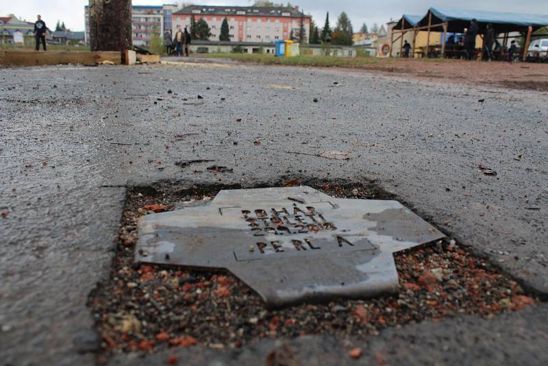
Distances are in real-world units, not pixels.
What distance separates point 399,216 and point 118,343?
4.10ft

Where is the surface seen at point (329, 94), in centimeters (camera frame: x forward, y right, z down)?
(645, 82, -132)

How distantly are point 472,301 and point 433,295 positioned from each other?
0.11m

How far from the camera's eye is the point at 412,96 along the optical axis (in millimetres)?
6539

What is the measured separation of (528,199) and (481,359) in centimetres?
145

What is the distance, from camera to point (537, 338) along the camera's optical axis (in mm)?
1131

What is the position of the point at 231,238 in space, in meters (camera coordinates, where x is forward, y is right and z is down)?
(1.57, -0.15, 0.20)

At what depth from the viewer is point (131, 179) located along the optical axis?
7.27 feet

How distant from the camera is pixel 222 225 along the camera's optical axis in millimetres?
1677

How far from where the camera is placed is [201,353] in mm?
1021

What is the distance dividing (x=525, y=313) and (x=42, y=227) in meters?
1.63

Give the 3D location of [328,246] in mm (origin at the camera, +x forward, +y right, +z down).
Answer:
(1550, 194, 226)

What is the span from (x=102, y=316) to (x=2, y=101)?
4155mm

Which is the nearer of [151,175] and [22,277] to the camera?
[22,277]

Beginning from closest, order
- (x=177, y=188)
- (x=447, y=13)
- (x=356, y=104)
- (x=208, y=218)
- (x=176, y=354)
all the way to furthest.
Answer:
1. (x=176, y=354)
2. (x=208, y=218)
3. (x=177, y=188)
4. (x=356, y=104)
5. (x=447, y=13)

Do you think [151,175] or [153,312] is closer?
[153,312]

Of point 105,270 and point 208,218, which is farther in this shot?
point 208,218

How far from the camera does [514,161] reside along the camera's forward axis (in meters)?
2.93

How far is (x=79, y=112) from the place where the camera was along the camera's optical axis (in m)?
3.98

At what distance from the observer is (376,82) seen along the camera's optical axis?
8828mm

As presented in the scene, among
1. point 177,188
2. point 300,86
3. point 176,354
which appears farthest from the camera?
point 300,86

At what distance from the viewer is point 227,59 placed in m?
21.2

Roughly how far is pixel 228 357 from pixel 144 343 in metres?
0.21
